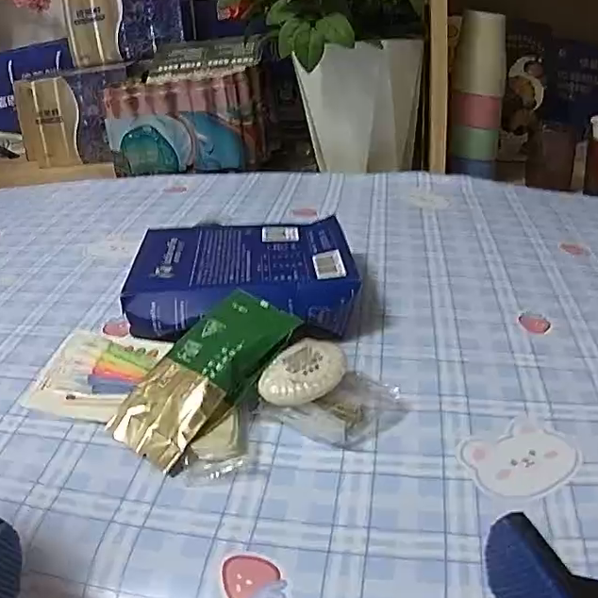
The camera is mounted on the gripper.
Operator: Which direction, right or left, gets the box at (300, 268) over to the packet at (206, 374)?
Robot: Left
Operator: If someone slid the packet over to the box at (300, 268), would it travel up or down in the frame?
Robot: Up
